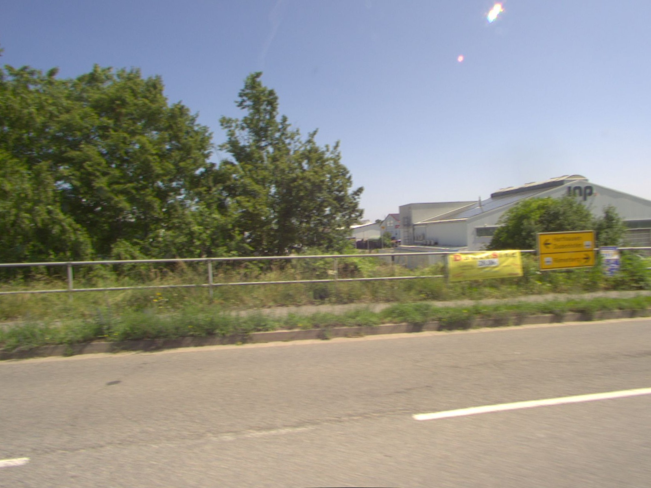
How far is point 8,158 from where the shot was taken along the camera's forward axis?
11.0 metres

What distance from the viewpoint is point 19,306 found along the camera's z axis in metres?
9.03

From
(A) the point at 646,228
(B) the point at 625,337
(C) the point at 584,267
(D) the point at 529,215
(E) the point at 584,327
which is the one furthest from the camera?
(A) the point at 646,228

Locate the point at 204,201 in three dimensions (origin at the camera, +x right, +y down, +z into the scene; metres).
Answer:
(-3.61, -1.24, 12.30)

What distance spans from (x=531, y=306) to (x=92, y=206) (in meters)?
12.0

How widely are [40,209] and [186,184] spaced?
4.41 meters

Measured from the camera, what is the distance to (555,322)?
7.50 metres

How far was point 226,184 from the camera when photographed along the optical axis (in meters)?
12.5

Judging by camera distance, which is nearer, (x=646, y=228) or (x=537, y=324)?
(x=537, y=324)

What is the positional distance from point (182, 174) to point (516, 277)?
10.6 metres

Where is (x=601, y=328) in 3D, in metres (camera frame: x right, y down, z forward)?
(4.95, 1.46, 6.85)

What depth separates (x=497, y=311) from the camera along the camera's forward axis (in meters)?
7.70

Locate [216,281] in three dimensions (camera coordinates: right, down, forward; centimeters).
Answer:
(-263, 87, 986)

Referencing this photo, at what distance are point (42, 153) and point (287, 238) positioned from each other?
317 inches

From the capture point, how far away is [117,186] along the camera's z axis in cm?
1138

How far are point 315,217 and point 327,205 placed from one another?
175 cm

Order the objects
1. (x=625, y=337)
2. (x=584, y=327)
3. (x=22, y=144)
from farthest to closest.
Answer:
(x=22, y=144) → (x=584, y=327) → (x=625, y=337)

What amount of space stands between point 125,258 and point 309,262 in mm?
5116

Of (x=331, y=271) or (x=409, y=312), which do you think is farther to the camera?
(x=331, y=271)

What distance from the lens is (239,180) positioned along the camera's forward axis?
1229 centimetres

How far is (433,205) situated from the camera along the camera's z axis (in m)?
63.7

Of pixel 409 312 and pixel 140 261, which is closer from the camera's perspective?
pixel 409 312

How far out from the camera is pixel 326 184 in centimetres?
1145
